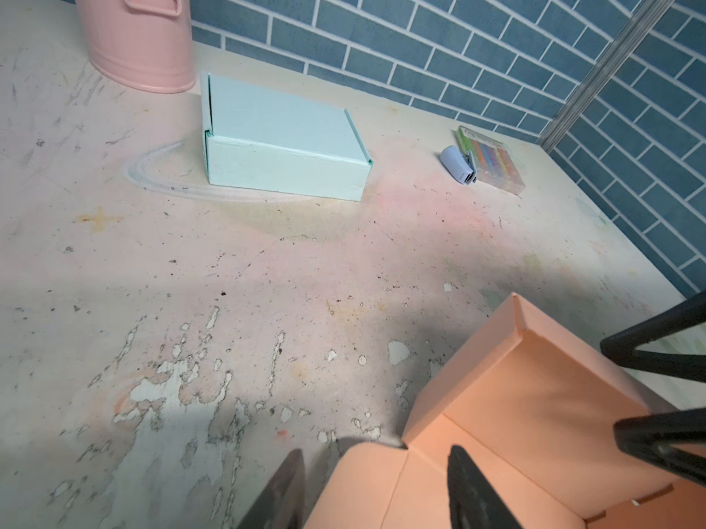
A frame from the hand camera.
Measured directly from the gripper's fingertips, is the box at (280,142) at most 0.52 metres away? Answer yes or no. Yes
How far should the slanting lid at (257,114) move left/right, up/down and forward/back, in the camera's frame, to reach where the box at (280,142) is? 0.025 metres to the right, 0.029 metres down, 0.010 metres back
